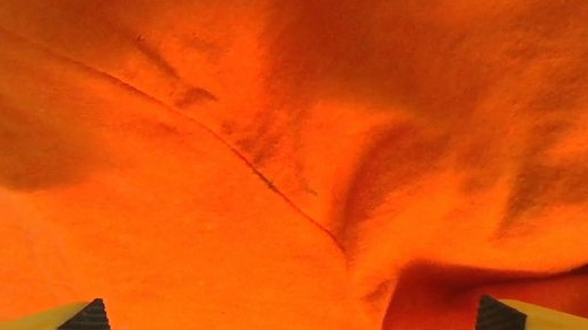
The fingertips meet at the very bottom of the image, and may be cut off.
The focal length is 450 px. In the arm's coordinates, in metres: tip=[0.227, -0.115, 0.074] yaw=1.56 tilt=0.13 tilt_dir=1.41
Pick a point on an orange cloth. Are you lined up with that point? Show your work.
Orange cloth: at (286, 123)
Where the gripper would land: (270, 207)
Offset right in the picture ~ 0.006 m
Offset up in the picture ~ 0.026 m
Picture right, in the arm's axes = (cos(yaw), sin(yaw)) = (cos(1.56), sin(1.56)) = (0.011, 1.000)
Picture up, in the arm's axes = (-sin(yaw), cos(yaw)) = (-1.000, 0.011)
Move = offset right * picture right + offset up * picture up = 0.006 * (0.011, 1.000) + 0.026 * (-1.000, 0.011) = (-0.026, 0.006) m
Goal = tip + move = (0.227, -0.115) + (-0.026, 0.006) = (0.201, -0.109) m
Distance to move = sqrt((-0.026)**2 + 0.006**2) = 0.027 m
Lined up (within 0.02 m)? 0.027 >= 0.02, so no
